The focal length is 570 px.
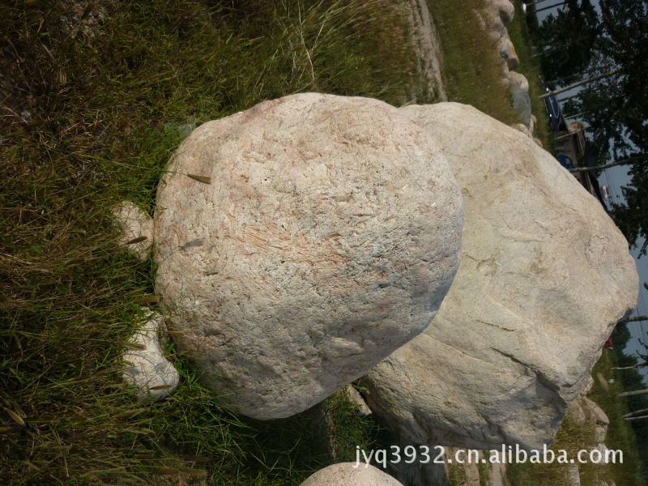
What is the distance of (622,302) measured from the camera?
3.76m

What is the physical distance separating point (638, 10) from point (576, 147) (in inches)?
105

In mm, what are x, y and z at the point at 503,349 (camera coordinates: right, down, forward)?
(1082, 642, 3426)

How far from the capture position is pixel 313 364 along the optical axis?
8.34 feet

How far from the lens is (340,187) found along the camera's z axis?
7.46ft

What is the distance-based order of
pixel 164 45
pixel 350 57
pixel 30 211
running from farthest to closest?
1. pixel 350 57
2. pixel 164 45
3. pixel 30 211

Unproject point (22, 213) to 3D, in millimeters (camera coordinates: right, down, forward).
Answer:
(-1174, -115, 2209)

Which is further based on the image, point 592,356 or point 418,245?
point 592,356

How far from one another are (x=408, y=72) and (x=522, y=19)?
18.4 feet

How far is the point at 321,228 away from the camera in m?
2.26

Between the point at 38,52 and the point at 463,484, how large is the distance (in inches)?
201

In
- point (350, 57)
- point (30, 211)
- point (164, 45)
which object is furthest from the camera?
point (350, 57)

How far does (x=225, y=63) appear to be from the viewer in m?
3.42

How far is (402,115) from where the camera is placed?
2475mm

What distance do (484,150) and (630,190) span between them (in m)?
5.45

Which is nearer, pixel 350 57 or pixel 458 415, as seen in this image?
pixel 458 415

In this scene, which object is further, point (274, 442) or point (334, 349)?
point (274, 442)

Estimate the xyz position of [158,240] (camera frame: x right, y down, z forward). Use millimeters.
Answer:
(-742, -13, 2543)

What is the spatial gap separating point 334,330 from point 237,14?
7.83 ft

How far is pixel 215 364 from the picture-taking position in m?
2.52

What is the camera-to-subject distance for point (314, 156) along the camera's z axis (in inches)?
92.4

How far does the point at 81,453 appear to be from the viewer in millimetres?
2238

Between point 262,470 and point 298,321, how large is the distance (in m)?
1.31
